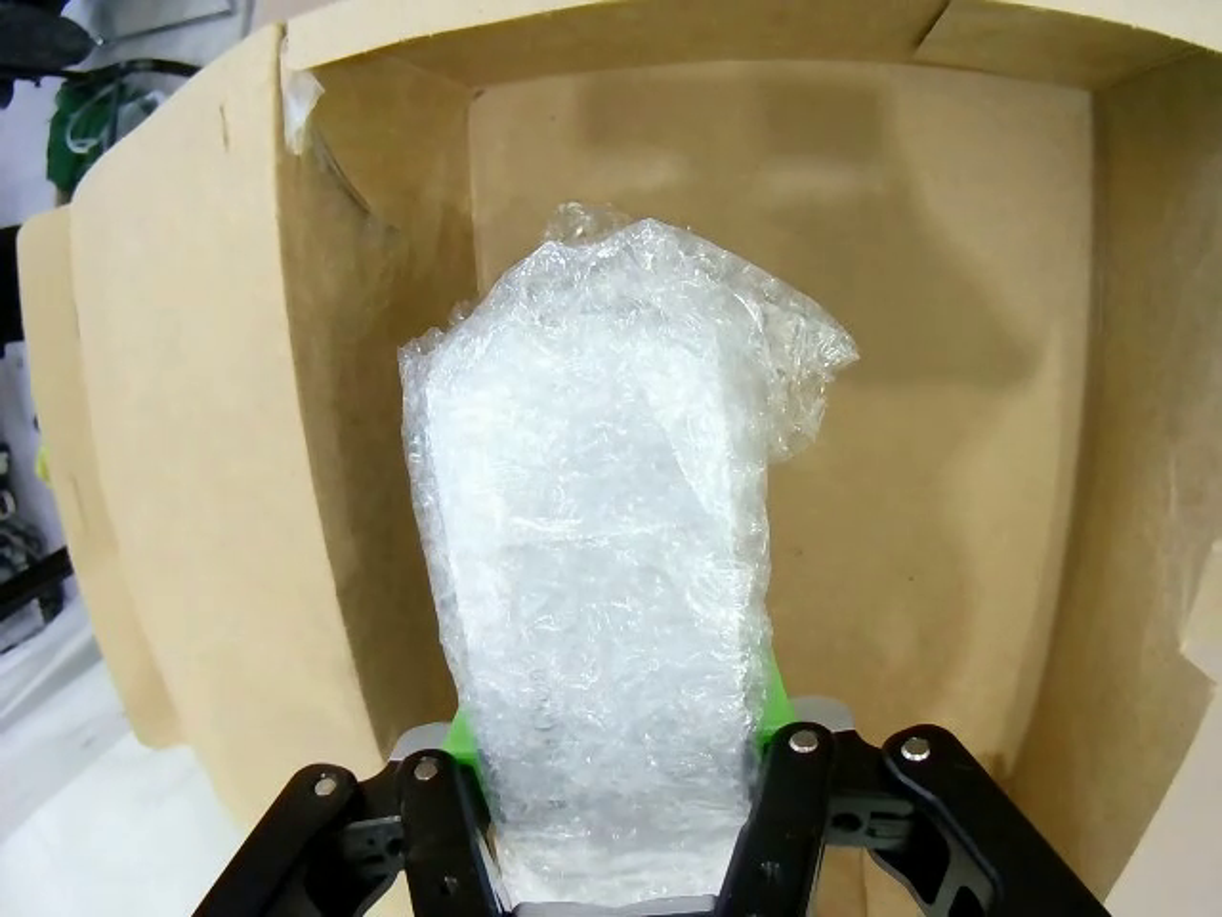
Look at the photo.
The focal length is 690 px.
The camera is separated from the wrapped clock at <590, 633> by 10 centimetres.
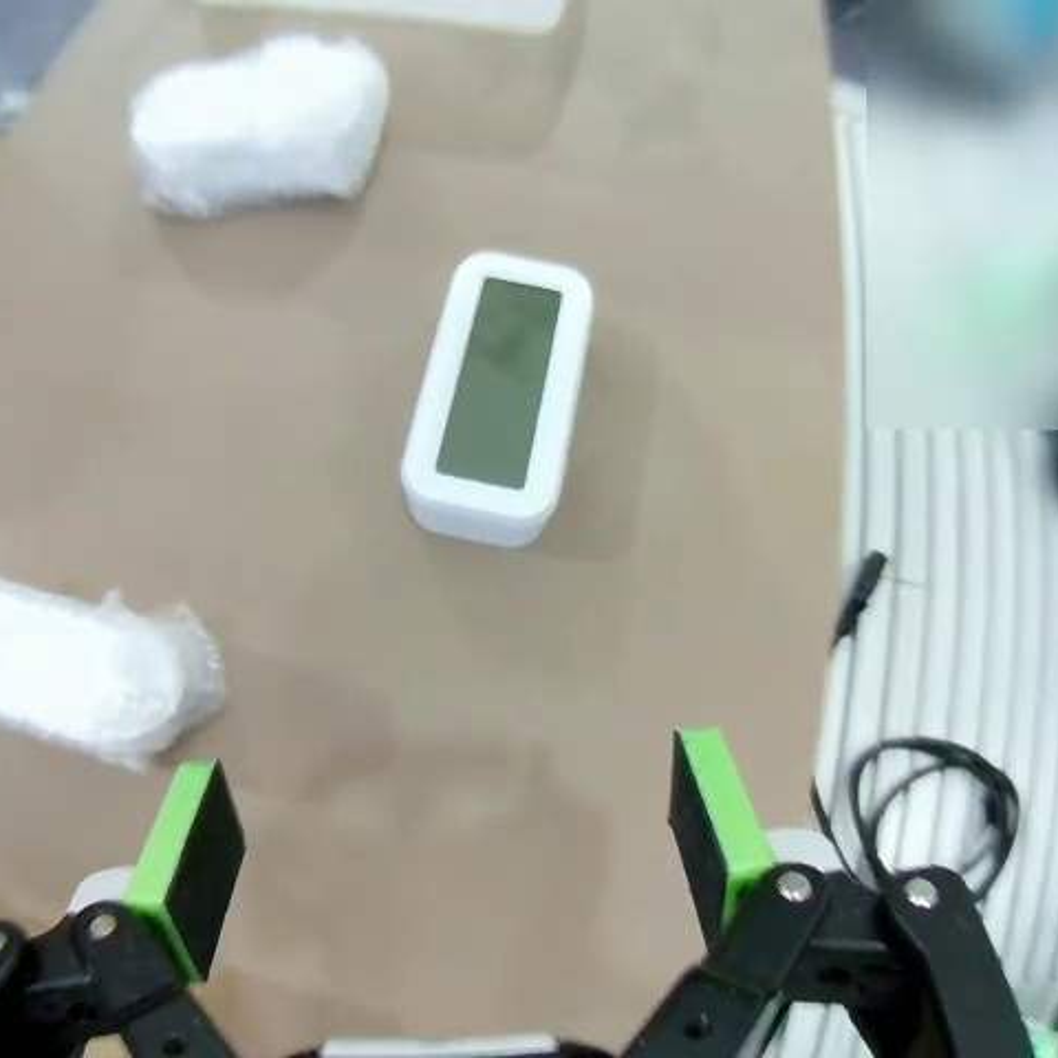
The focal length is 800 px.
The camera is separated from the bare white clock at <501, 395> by 36 centimetres.
